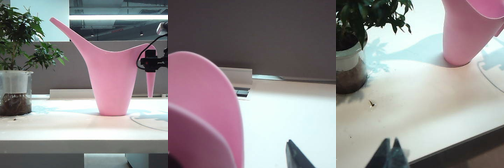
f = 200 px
### quick check: the can at (475,23) left or right of the tool tip
right

### How far forward of the tool tip is the can at (475,23), along the tool axis (centimeters)?
34.8cm

